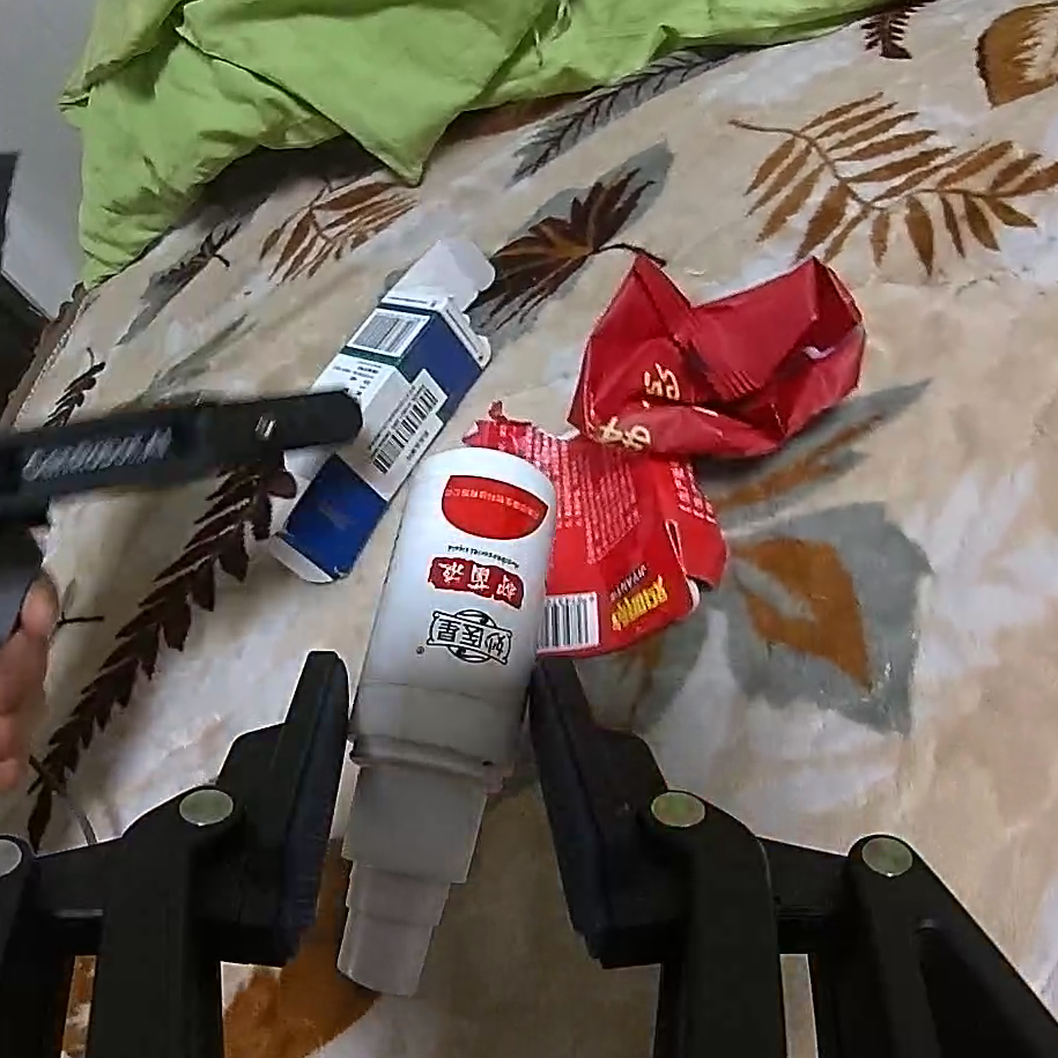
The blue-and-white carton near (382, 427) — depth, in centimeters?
25.5 centimeters

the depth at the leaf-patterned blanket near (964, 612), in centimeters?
13.6 centimeters

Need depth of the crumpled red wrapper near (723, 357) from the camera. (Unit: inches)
7.1 inches

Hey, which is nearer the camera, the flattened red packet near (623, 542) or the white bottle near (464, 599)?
The white bottle

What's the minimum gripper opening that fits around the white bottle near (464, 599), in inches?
1.1 inches

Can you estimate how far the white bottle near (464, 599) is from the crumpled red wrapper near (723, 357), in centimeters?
11.2 centimeters

